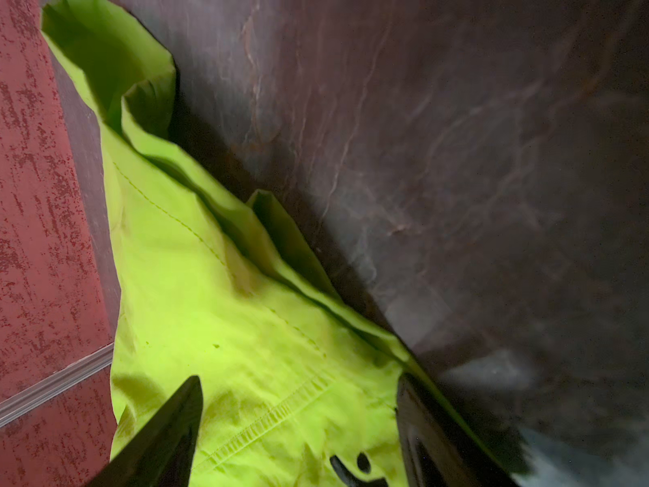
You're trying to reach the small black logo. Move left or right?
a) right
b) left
a
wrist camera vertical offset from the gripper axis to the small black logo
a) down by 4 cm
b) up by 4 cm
a
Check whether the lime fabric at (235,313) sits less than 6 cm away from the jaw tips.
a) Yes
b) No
a
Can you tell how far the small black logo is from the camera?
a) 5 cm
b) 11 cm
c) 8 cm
b
